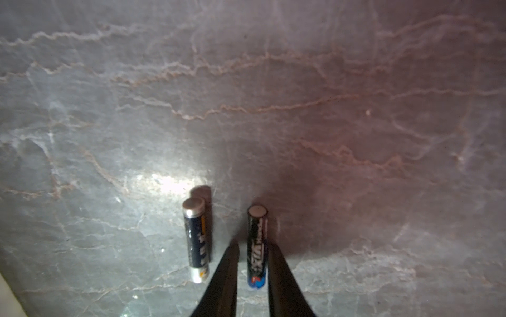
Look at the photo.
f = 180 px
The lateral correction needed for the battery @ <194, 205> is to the left.
